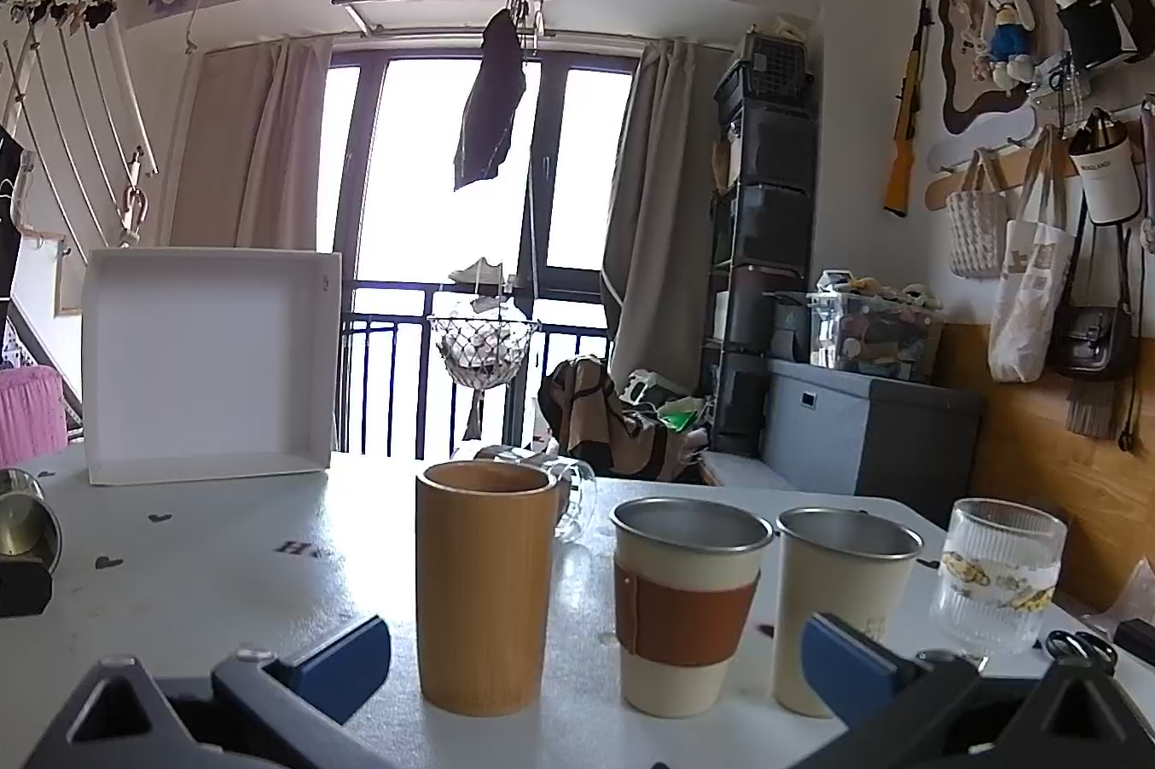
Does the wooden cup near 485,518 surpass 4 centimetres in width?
Yes
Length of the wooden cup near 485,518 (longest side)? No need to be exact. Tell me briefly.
Best guess, 13 centimetres.
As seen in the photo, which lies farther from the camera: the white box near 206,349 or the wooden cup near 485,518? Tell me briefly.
The white box, by depth.
